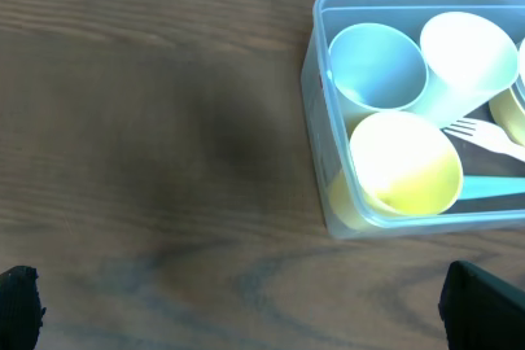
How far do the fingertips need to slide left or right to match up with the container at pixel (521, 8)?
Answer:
9.7in right.
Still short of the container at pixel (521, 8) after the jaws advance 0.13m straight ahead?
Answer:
Yes.
